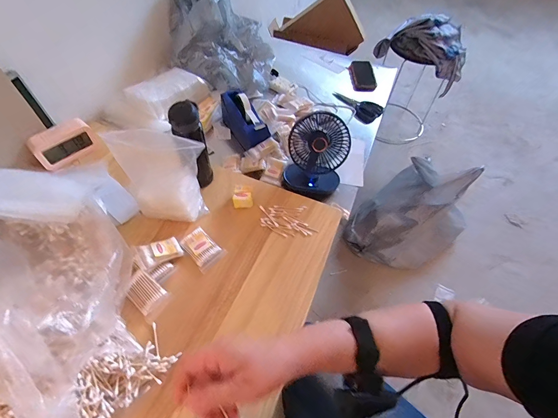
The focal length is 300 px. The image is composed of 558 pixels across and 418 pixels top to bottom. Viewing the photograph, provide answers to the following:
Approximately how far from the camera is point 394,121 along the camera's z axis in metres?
1.721

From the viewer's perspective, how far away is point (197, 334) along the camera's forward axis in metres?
0.552

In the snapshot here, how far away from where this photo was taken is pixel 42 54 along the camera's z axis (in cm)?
176.7

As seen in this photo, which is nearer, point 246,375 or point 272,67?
point 246,375

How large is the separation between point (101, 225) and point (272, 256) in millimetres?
342

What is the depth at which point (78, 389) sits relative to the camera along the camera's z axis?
0.450m

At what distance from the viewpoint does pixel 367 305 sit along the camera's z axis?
113.2 centimetres

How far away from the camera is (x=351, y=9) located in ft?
4.514

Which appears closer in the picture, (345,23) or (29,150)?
(29,150)

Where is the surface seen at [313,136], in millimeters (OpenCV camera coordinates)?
(87, -180, 749)

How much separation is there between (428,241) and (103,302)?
116.9 centimetres

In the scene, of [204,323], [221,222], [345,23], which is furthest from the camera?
[345,23]

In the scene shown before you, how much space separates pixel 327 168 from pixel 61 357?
66.6 centimetres

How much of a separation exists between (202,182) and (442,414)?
3.371 ft

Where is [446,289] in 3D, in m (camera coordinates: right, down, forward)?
(0.663, 0.319, 1.189)

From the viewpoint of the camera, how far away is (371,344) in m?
0.338

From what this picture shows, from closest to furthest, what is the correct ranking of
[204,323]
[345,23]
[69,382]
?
[69,382] < [204,323] < [345,23]

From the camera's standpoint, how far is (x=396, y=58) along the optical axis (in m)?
1.476

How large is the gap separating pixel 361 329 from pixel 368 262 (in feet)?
3.056

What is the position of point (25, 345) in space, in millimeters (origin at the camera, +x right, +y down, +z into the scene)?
(-357, 193, 422)

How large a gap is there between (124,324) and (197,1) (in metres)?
0.953

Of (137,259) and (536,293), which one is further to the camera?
(536,293)

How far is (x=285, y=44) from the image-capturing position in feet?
4.051
